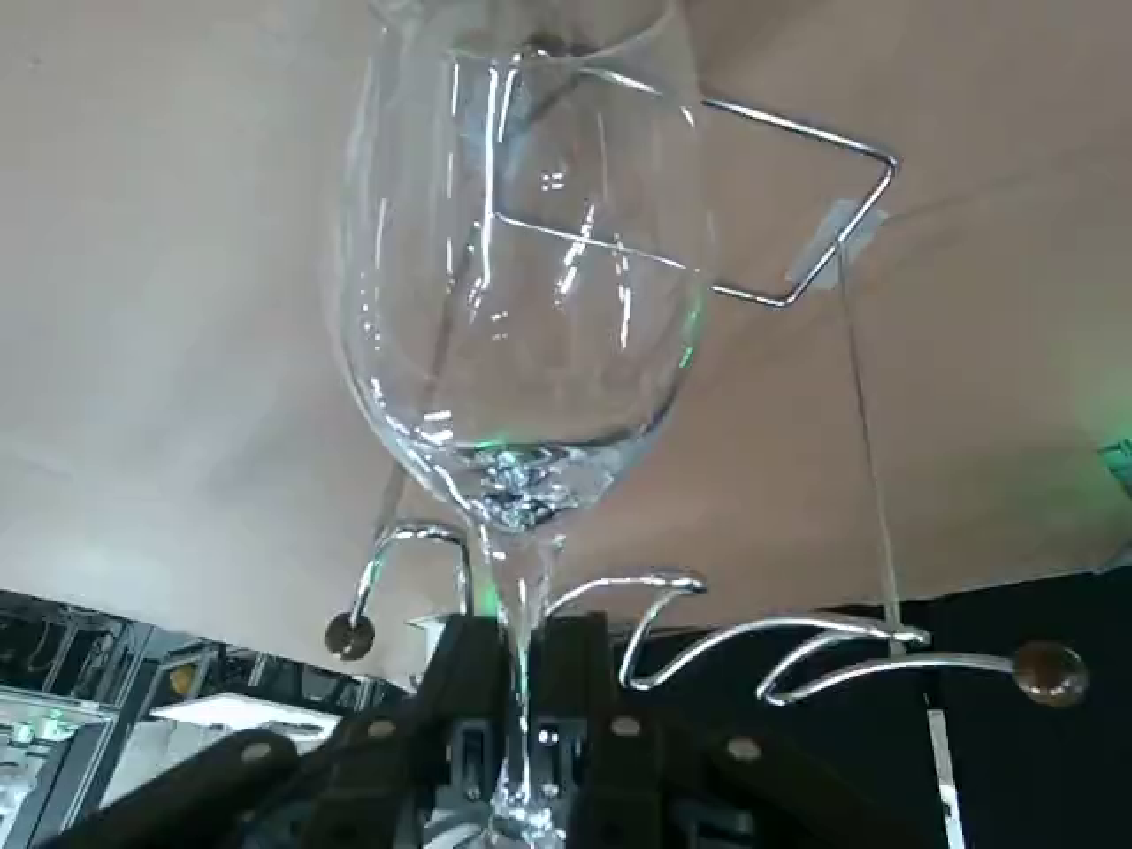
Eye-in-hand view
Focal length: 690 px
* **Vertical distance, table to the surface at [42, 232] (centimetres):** 0.0
